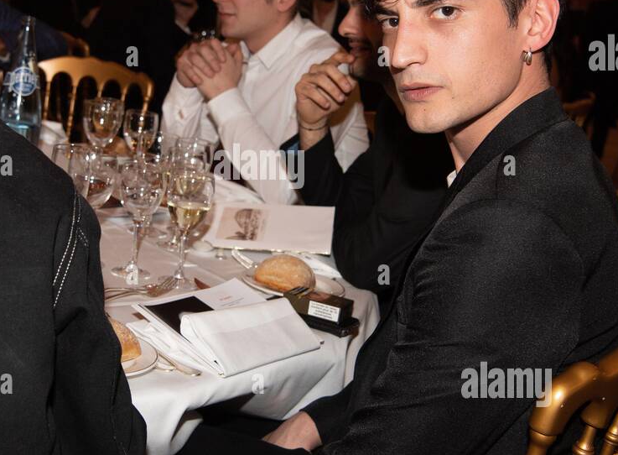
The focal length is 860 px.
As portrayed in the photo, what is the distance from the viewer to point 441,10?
1342mm

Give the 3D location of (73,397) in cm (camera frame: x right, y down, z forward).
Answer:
(-30, 22, 109)

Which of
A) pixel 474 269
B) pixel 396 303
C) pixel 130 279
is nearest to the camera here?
pixel 474 269

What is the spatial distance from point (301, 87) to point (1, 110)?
840 mm

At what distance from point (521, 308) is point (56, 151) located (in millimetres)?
1298

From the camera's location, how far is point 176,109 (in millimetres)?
3094

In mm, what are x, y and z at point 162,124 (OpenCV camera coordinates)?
(-544, -381, 3147)

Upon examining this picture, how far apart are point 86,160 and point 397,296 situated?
2.71 ft

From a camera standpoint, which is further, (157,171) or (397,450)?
(157,171)

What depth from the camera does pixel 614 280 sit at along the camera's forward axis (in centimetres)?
128

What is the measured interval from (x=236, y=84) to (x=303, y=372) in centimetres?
137

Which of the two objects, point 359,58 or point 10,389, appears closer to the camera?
point 10,389

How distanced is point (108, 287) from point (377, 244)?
1.94ft

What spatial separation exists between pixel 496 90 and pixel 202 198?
664 millimetres

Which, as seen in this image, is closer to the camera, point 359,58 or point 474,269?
point 474,269

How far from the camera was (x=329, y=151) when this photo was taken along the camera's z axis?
2.41 meters

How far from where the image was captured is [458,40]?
134 cm

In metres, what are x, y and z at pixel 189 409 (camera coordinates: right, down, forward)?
(-0.19, 0.29, 1.36)

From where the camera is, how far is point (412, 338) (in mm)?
1170

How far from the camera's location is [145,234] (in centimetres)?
182

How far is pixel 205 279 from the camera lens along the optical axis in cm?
180

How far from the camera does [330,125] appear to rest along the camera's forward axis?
285cm

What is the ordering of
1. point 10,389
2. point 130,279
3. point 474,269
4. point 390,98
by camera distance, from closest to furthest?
point 10,389, point 474,269, point 130,279, point 390,98
